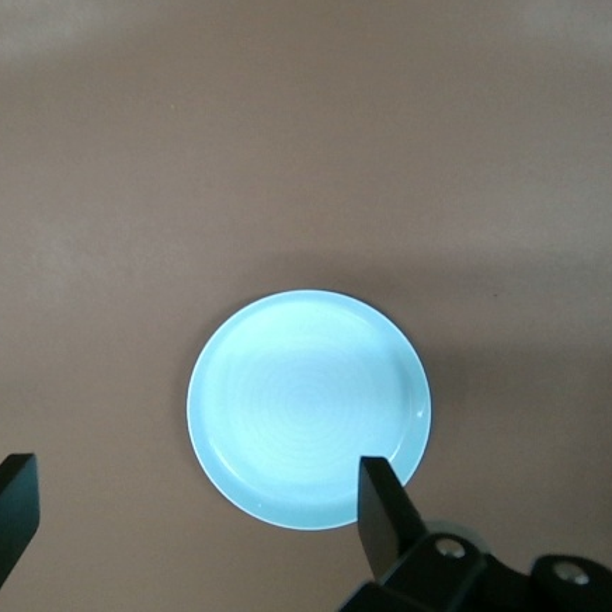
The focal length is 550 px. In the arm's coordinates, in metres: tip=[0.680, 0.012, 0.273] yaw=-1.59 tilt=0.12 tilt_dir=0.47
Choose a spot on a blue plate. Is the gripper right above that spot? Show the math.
Blue plate: pixel (309, 383)
Where the gripper would land: (239, 365)
Error right in the image ≈ 0.054 m
Error up in the image ≈ -0.016 m
Image right, in the arm's axes = (cos(yaw), sin(yaw)) = (cos(-1.59), sin(-1.59)) = (-0.019, -1.000)
Image up, in the arm's axes = (-sin(yaw), cos(yaw)) = (1.000, -0.019)
Move = error right × image right + error up × image up = 0.054 × (-0.019, -1.000) + (-0.016) × (1.000, -0.019) = (-0.017, -0.054) m
New position = tip + move = (0.680, 0.012) + (-0.017, -0.054) = (0.663, -0.042) m
Distance to move = √((-0.017)² + (-0.054)²) = 0.057 m
Lined up (within 0.02 m)? 0.057 ≥ 0.02, so no
